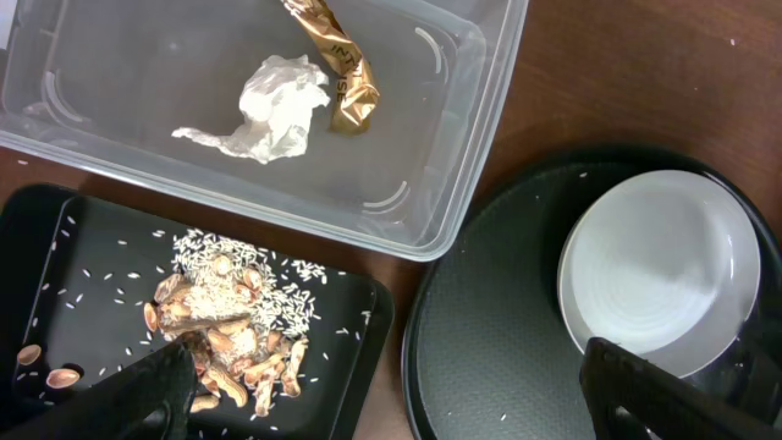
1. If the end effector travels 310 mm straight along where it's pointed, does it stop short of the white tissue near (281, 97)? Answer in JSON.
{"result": false}
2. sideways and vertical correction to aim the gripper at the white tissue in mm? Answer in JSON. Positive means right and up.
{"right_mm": -73, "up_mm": 31}
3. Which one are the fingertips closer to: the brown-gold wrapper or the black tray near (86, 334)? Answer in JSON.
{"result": "brown-gold wrapper"}
